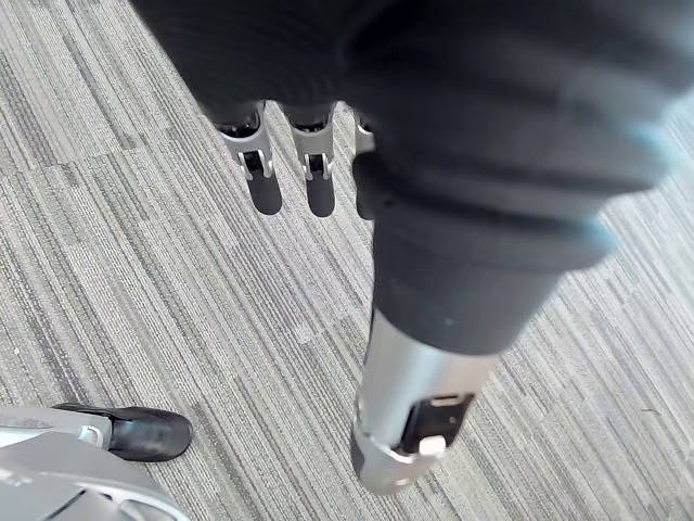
> How much further from the camera does point 606,261 appear to be than point 218,320?
64.6 cm
> If I'm looking through this camera, how far away is the grey striped carpet at pixel 163,271?
55.6 cm
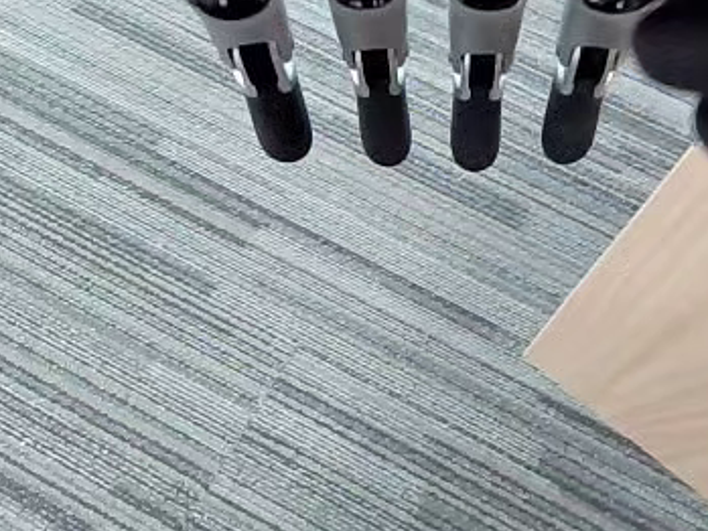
> If I'm looking through this camera, how far away is the carpet at pixel 88,365?
54.5 cm
